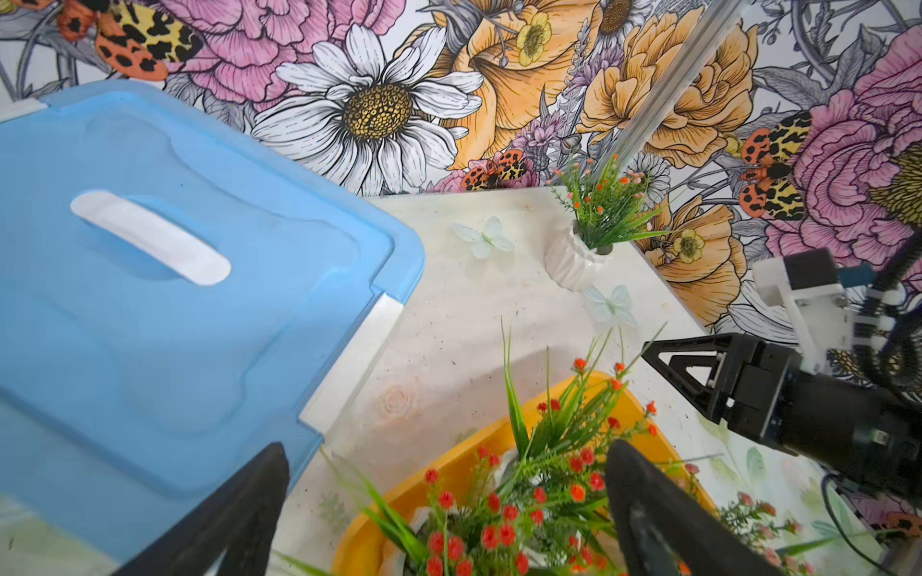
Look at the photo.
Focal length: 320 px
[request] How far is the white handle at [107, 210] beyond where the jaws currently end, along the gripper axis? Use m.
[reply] Approximately 0.150m.
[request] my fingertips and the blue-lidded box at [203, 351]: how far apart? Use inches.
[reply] Approximately 6.7in.
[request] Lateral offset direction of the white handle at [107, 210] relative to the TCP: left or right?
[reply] Left.
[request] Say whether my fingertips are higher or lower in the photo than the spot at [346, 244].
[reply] Lower.
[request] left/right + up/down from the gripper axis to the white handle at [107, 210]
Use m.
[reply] 0.231m to the left, then 0.028m up.
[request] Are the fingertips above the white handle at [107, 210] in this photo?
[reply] No.
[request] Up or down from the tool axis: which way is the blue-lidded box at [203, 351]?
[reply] Down.
